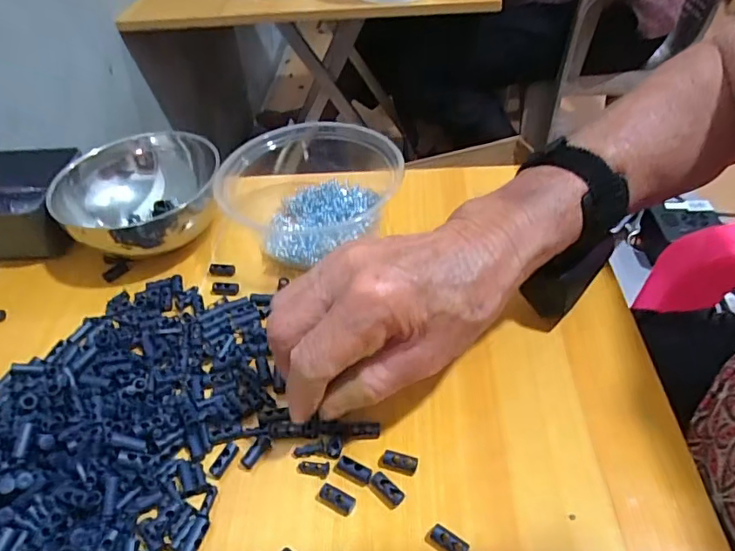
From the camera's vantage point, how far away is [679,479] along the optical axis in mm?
260

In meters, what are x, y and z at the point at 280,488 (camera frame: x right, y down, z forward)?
(-0.047, 0.114, 0.275)

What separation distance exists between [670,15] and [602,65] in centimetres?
12.4

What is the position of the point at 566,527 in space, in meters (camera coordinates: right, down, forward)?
(0.096, 0.122, 0.250)

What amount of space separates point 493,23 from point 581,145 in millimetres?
619

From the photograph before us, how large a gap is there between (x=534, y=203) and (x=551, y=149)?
4.2 cm

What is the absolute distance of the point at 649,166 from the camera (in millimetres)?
296

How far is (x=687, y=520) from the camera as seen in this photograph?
24.7cm

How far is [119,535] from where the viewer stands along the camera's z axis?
251mm

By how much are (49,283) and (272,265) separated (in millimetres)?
175

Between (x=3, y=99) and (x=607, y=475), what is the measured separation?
71.1cm

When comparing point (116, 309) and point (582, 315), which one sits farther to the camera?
point (116, 309)

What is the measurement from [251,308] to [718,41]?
0.34m

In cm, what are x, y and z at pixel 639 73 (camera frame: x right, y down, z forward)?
(49.3, -36.6, 93.6)

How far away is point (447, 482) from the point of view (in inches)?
10.61

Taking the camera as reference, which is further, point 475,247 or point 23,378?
point 23,378

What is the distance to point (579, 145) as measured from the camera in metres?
0.29

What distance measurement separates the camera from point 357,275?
231mm

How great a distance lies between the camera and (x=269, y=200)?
452 millimetres

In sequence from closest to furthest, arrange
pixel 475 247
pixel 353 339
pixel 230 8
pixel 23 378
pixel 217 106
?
pixel 353 339
pixel 475 247
pixel 23 378
pixel 230 8
pixel 217 106

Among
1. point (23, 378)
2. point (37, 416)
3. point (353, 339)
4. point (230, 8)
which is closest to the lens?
point (353, 339)

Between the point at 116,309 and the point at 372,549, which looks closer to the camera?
the point at 372,549

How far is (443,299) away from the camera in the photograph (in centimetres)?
23.7
